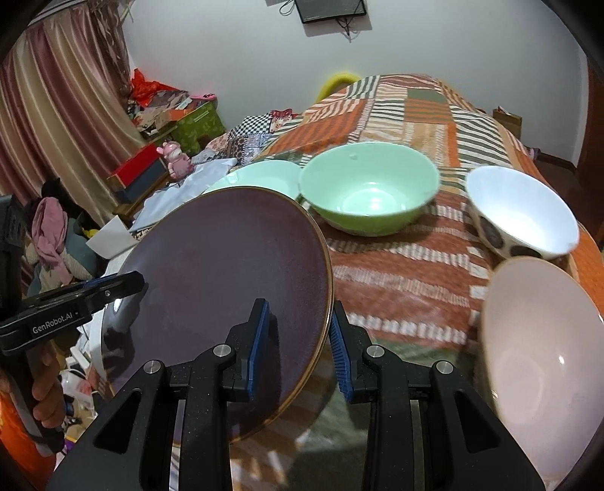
Query: How much is the distance from the point at (256, 174) to the point at (264, 92)? (Unit: cm) Number only.
Result: 145.4
Query: What's the distance to the point at (360, 400) from the camera position? (Unit: cm) Number only.
Result: 6.4
Query: Is the point at (256, 174) in front of the point at (264, 92), as seen from the camera? Reply YES or NO.
Result: YES
Query: Which sits closer to the camera, the point at (361, 401) or the point at (146, 306), in this frame?
Result: point at (361, 401)
